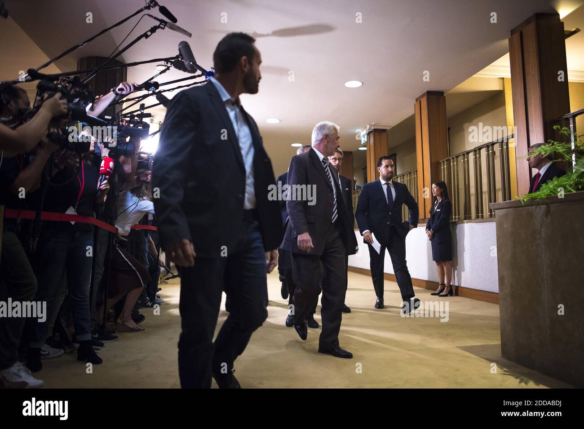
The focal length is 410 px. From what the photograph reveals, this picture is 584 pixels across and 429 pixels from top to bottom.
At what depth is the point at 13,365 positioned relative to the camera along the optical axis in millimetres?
1856

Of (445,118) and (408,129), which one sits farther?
(408,129)

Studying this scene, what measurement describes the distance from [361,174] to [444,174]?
26.7ft

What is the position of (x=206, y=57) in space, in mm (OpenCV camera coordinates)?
(-1147, -2107, 5453)

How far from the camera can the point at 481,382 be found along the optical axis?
199 cm

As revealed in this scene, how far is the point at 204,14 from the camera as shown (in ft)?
14.3

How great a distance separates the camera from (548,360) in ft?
6.74

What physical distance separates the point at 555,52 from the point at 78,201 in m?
4.96

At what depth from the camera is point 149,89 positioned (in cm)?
244

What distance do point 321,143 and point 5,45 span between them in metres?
5.11

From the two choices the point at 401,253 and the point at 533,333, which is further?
the point at 401,253

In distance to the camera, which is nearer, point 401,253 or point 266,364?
point 266,364

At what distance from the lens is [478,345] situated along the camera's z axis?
2750 mm

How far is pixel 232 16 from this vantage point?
4434 millimetres

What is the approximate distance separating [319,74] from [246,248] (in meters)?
5.12

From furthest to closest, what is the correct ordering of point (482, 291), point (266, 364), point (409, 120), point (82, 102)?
point (409, 120) → point (482, 291) → point (266, 364) → point (82, 102)

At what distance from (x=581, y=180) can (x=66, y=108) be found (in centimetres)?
236

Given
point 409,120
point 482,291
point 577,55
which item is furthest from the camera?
point 409,120

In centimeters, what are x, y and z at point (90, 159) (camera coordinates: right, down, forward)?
(-122, -33, 247)

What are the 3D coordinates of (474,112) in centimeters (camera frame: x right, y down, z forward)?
(374, -208, 834)

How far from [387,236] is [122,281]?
2529 mm

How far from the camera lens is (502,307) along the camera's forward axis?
2432 millimetres

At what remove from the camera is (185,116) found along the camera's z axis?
1.28 meters
